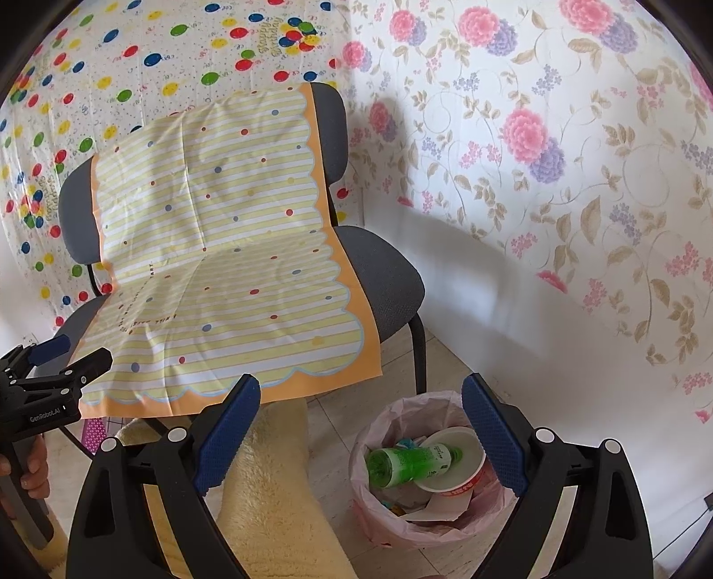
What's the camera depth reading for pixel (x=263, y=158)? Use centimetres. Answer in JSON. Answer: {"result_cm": 50.0}
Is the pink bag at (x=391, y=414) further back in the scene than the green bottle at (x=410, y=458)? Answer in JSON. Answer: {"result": true}
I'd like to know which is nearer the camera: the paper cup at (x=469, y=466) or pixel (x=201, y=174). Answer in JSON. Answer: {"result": "paper cup at (x=469, y=466)"}
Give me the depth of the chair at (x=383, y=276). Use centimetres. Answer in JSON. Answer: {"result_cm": 40.5}
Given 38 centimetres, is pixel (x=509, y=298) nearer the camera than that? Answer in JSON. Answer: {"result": false}
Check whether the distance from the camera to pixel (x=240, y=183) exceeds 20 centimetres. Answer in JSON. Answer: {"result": true}
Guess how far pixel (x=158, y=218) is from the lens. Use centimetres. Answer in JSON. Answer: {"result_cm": 46.3}
